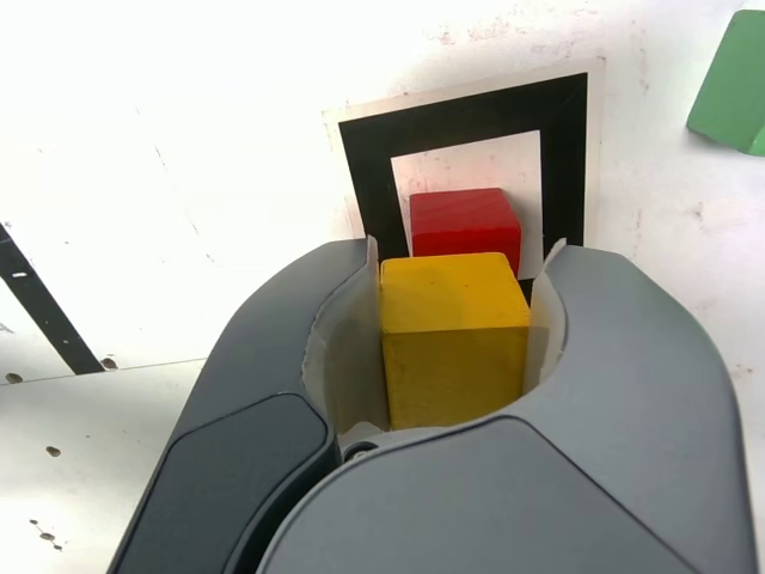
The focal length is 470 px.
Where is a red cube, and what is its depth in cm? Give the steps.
Position in the image: (464, 225)
Opposite edges: (411, 232), (520, 232)
Apparent span = 520 − 411 = 109 px
Physical span ≈ 3.9 cm
Distance = focal length × physical span ÷ apparent span = 470 × 3.9 ÷ 109 = 16.8 cm
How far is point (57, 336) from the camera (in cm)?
25.8
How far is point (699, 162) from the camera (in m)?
0.191
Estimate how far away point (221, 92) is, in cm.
18.5
